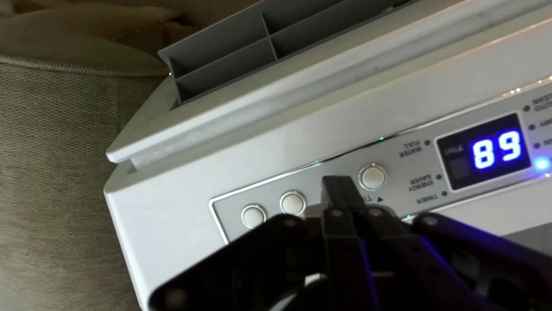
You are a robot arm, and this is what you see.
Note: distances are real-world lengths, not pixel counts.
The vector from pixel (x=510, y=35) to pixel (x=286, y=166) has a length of 131mm.
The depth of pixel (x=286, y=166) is 198mm.
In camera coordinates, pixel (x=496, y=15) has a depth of 171mm.
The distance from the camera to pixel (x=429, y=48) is 180mm.
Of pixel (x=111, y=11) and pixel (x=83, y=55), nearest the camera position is pixel (x=83, y=55).
